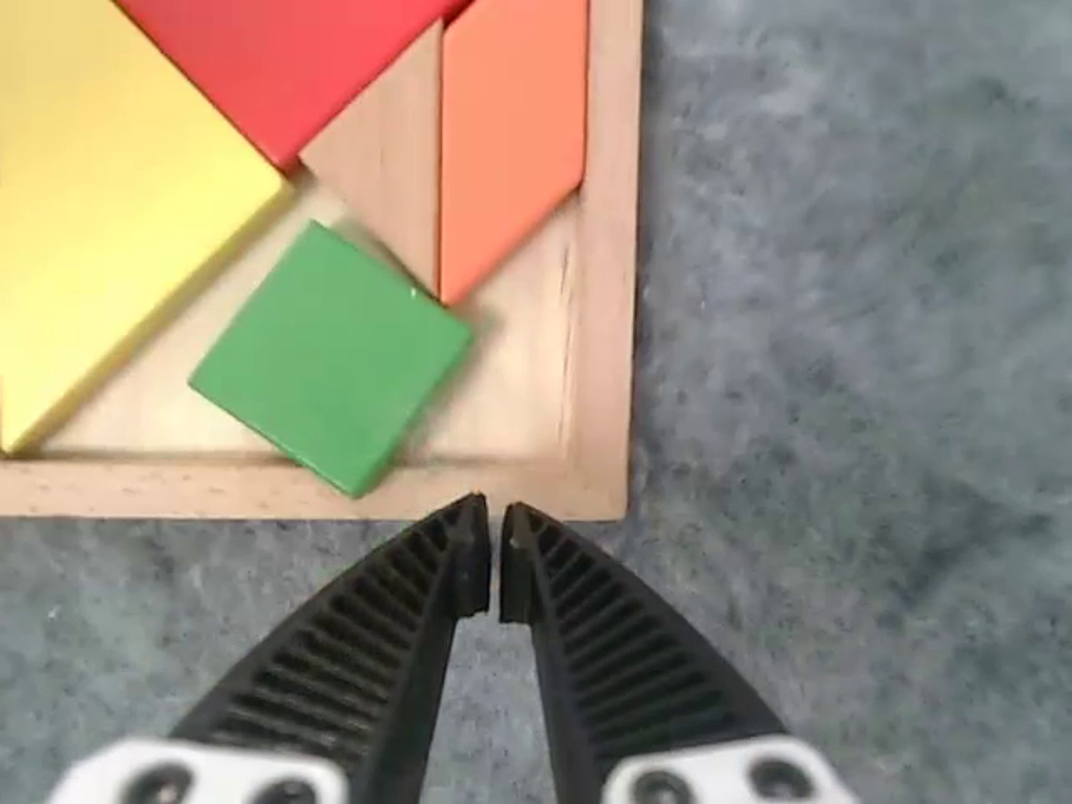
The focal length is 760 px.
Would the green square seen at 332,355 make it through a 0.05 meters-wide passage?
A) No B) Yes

B

